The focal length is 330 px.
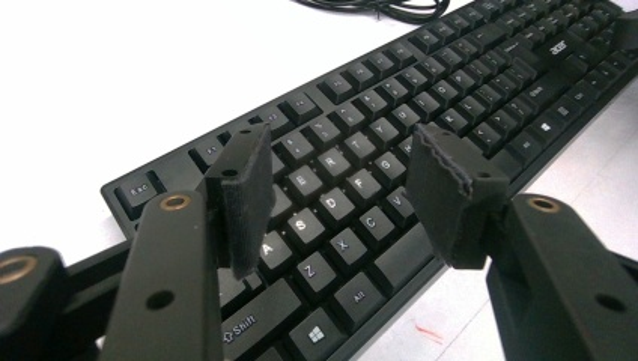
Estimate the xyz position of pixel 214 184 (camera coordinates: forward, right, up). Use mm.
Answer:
(81, -26, -1)

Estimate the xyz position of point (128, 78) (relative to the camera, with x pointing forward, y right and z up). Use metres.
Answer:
(0.207, -0.122, 0.065)

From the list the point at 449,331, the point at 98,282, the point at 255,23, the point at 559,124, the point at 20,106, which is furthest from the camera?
the point at 255,23

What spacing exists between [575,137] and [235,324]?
0.247 metres

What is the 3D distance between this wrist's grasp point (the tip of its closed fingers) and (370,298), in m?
0.066

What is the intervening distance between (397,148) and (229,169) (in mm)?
118

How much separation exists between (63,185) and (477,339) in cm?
21.9

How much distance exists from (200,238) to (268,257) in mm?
78

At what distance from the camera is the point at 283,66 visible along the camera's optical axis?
9.07 inches

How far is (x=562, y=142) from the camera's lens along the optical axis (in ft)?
0.677

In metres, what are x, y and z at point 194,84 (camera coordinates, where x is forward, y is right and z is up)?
(0.211, -0.081, 0.062)

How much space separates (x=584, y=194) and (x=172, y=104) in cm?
26.6

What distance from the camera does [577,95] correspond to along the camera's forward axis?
22.4cm

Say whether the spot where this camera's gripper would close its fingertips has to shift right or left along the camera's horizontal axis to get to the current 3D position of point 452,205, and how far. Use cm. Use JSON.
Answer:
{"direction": "right", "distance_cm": 3.0}

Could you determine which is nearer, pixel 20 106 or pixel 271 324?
pixel 271 324

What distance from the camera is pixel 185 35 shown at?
0.234m

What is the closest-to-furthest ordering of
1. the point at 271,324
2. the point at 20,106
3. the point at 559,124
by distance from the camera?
the point at 271,324, the point at 20,106, the point at 559,124

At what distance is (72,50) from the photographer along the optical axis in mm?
213

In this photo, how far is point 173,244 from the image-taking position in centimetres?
6.5

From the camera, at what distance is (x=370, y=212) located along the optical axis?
15.8 cm

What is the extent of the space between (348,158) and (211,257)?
0.391 feet

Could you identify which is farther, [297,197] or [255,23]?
[255,23]

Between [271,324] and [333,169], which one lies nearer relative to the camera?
[271,324]

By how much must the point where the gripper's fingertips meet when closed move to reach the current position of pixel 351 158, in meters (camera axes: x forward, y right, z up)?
(0.068, 0.013, 0.007)

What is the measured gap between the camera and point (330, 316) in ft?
0.443

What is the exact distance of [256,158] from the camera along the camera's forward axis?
0.092 m

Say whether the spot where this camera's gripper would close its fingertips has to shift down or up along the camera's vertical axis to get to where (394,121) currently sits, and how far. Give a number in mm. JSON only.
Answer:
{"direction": "up", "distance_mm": 30}
